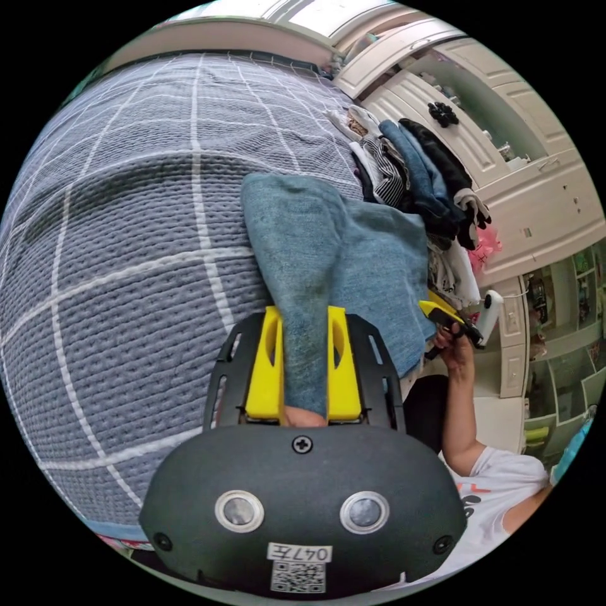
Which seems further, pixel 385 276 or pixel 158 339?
pixel 385 276

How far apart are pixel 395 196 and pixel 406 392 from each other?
38.5 centimetres

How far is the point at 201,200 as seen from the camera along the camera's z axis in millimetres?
153

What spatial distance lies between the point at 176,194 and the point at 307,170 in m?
0.223

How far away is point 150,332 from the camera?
11.0cm

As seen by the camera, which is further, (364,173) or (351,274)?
(364,173)

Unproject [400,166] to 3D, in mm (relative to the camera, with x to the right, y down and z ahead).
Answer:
(195, -286, 261)

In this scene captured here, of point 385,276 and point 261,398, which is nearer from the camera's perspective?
point 261,398

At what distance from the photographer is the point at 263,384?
7.3 centimetres

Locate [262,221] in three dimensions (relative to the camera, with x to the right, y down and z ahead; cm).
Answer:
(-3.6, -7.5, 14.1)

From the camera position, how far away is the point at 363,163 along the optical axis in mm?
324

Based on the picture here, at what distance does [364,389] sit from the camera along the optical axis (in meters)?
0.071

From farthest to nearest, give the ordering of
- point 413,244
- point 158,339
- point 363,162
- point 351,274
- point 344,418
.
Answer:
point 363,162, point 413,244, point 351,274, point 158,339, point 344,418

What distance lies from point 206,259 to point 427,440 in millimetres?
481

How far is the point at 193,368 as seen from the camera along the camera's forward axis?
0.122 meters

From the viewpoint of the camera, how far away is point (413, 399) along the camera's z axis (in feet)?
0.973

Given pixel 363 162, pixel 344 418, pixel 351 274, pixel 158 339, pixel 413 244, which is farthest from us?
pixel 363 162

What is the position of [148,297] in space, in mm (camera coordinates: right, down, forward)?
(-129, -9, 113)

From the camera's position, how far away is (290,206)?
0.506 ft

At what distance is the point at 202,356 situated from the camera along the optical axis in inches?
5.05

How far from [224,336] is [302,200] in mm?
150

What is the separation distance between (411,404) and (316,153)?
0.548 m

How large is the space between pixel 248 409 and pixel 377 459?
51 millimetres
